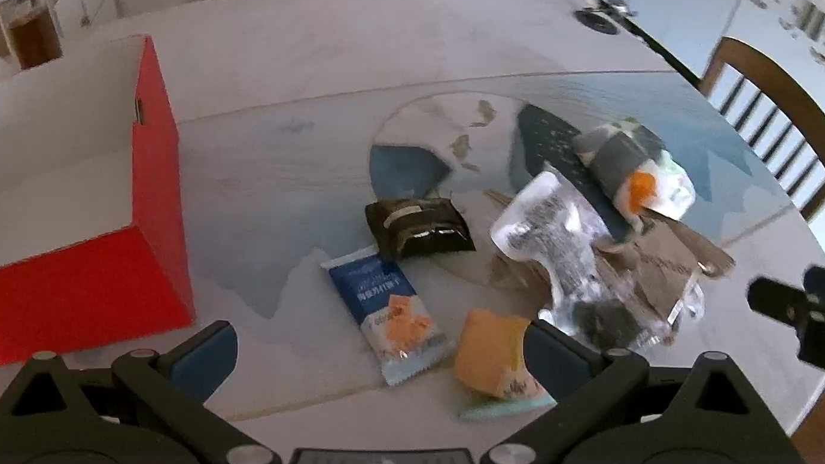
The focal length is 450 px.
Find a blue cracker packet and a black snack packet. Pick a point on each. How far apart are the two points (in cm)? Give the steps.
Blue cracker packet: at (380, 298), depth: about 27.7 cm
Black snack packet: at (407, 227), depth: about 30.2 cm
Difference in the image plane: about 4.7 cm
Depth difference = 30.2 - 27.7 = 2.5 cm
Distance = sqrt(difference in the image plane^2 + depth difference^2) = sqrt(4.7^2 + 2.5^2) = 5.3 cm
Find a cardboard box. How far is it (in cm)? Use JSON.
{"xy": [45, 217], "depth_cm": 30.2}
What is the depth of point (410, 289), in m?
0.284
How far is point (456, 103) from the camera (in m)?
0.438
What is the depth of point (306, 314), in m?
0.281
